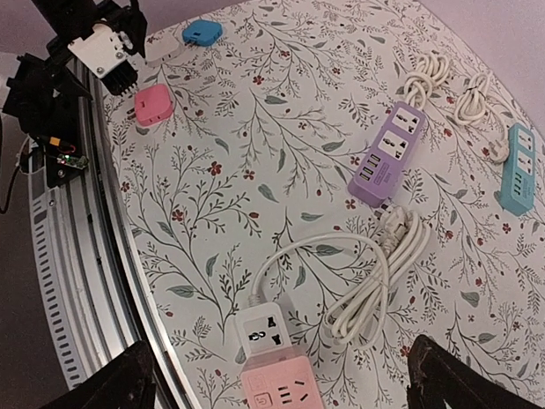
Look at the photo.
The purple strip near [386, 153] appears at a camera distance of 0.354 m.
From the look of it, the teal strip near [519, 167] is 0.346 m from the camera.
Of pixel [173, 211] and pixel [379, 384], the one farther from the camera is pixel [173, 211].
Pixel [162, 278] lies at roughly 0.336 m from the camera.
Measured from the camera, pixel [163, 109] is 0.405 m away.
Looking through the camera, pixel [497, 268] is about 0.326 m away.
